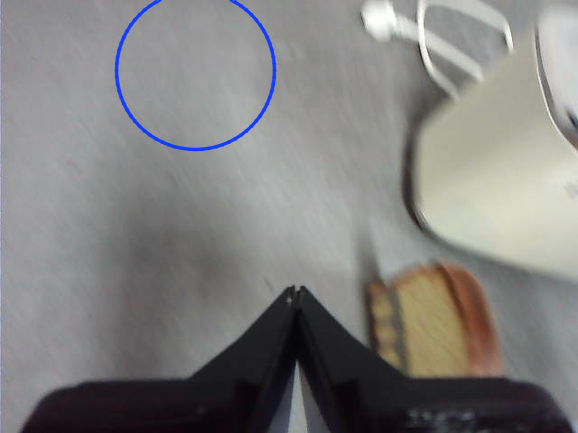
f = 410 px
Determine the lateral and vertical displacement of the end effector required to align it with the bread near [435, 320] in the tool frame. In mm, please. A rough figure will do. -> 87 right and 79 down
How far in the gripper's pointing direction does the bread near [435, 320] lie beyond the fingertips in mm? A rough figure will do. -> 103
